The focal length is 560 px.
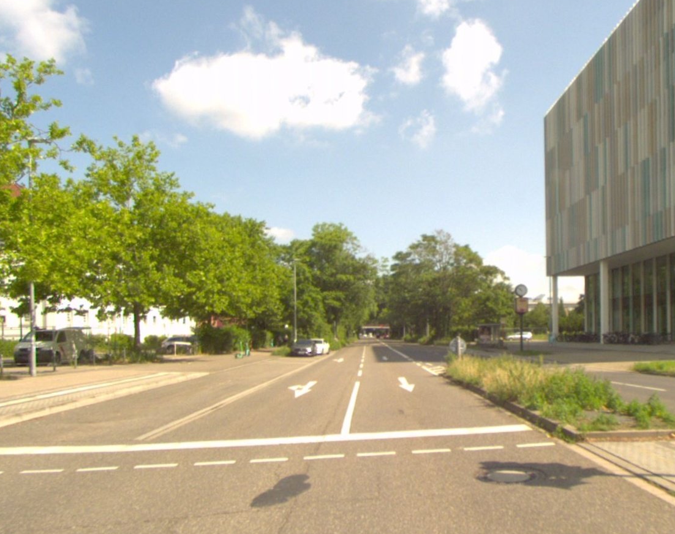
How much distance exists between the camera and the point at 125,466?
7933 millimetres

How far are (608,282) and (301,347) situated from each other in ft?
99.2

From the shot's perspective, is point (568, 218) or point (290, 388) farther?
point (568, 218)

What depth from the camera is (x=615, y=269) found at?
5845 centimetres

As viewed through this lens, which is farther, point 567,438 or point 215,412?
point 215,412

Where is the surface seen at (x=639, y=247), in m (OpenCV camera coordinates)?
(24.88, -1.67, 43.36)

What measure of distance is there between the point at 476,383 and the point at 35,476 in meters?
9.96

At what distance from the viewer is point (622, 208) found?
46773mm

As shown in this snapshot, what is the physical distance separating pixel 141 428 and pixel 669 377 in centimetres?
1722

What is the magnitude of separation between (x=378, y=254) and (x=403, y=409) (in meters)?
60.5

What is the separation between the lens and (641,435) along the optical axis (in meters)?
7.14

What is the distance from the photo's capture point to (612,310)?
190ft

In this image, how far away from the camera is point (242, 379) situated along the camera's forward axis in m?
22.5

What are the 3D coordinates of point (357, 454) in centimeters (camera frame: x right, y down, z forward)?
(32, 267, 769)

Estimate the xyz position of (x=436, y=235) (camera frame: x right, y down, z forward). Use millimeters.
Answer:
(13987, -4055, 75931)

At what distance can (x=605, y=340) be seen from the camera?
1983 inches

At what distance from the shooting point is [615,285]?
58241 millimetres

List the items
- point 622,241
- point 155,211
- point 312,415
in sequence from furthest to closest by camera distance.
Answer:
1. point 622,241
2. point 155,211
3. point 312,415

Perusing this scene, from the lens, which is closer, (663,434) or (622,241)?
(663,434)

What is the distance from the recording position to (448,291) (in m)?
75.9

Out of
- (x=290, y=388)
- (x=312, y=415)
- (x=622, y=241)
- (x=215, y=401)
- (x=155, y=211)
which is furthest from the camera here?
(x=622, y=241)

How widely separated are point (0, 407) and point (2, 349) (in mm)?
32433

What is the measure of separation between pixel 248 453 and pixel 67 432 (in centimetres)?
454
